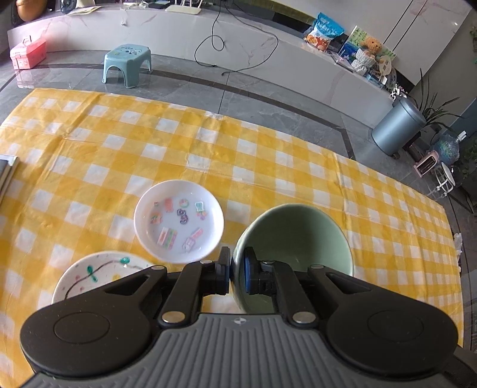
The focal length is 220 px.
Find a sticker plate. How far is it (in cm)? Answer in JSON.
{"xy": [179, 219], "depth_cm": 24.1}
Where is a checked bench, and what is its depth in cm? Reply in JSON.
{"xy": [268, 149], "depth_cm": 34.1}
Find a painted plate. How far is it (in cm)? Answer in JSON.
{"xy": [98, 275], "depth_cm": 18.0}
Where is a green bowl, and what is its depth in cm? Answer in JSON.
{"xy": [298, 239], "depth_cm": 17.7}
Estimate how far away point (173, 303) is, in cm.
6.6
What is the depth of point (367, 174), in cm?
40.1
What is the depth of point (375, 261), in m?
0.299
